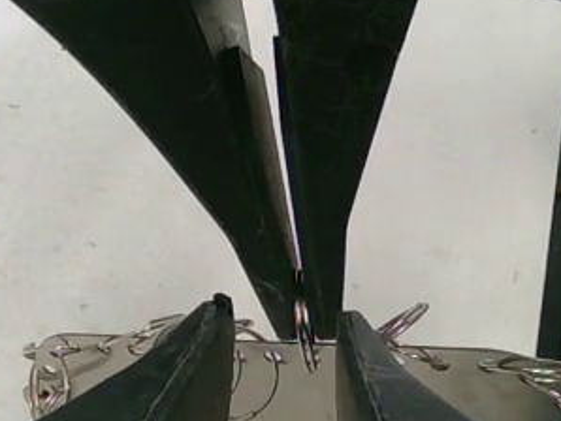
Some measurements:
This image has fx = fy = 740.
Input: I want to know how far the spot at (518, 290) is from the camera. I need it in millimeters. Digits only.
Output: 381
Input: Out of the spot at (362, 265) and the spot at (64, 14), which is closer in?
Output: spot at (64, 14)
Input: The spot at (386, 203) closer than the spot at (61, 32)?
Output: No
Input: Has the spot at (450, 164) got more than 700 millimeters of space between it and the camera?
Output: No
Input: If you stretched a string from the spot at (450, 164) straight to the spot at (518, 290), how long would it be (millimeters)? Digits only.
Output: 97
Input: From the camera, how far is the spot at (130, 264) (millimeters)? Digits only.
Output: 361
